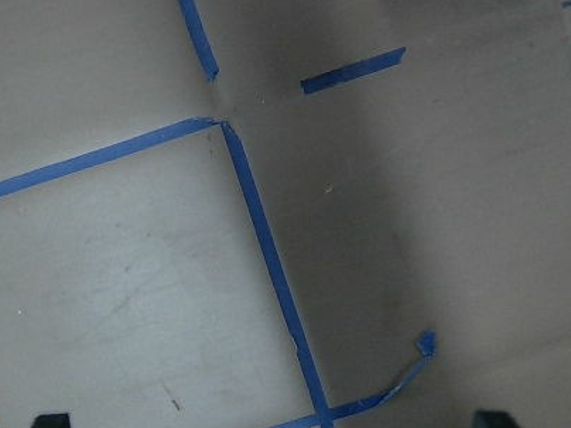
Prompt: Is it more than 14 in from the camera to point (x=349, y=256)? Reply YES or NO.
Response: YES

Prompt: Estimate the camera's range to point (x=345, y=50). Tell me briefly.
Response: 17.5 in or so.

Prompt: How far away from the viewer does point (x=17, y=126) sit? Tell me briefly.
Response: Estimated at 17.1 in.

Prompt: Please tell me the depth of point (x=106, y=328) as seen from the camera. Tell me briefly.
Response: 18.6 in or so.

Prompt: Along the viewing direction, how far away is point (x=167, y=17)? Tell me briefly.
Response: 16.9 in.

